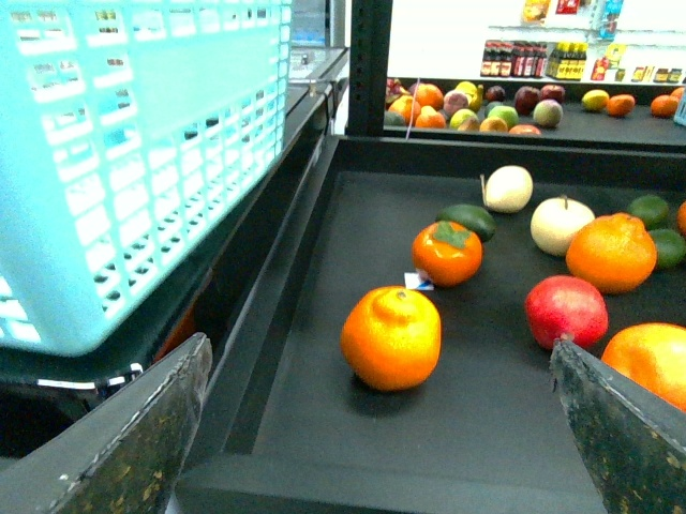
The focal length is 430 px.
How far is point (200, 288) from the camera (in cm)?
29.6
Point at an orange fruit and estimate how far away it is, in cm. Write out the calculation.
Location: (392, 336)
Edges: (391, 286), (391, 391)
Size in pixels = 391 − 286 = 105 px
Actual size ≈ 9.9 cm
Distance = focal length × actual size ÷ size in pixels = 430 × 9.9 ÷ 105 = 40.5 cm
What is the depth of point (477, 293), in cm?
57.1
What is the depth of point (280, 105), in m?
0.456
